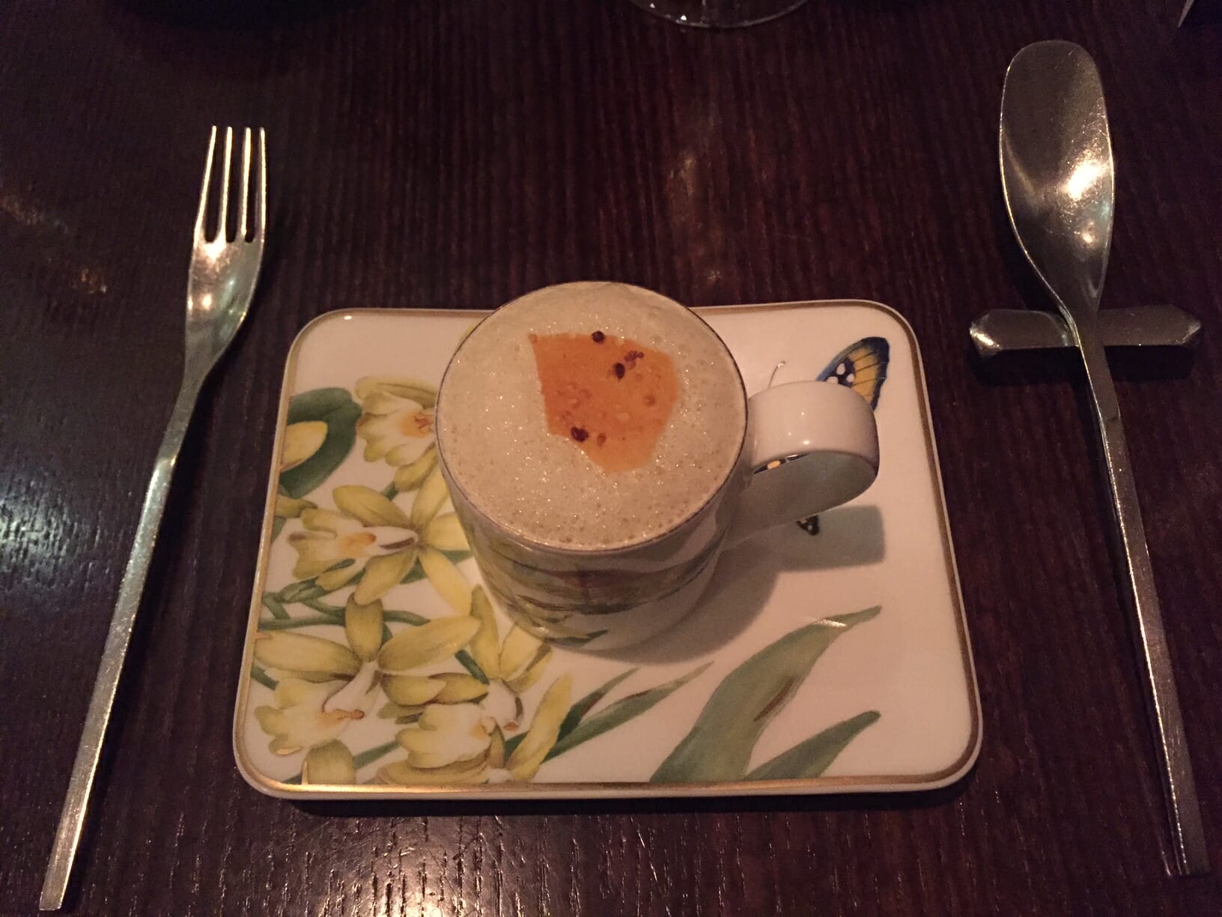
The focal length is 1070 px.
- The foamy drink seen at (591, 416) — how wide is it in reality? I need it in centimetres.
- 5.6cm
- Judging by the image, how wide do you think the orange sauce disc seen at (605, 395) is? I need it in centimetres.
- 3.0cm
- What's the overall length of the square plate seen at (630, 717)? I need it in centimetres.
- 15.1cm
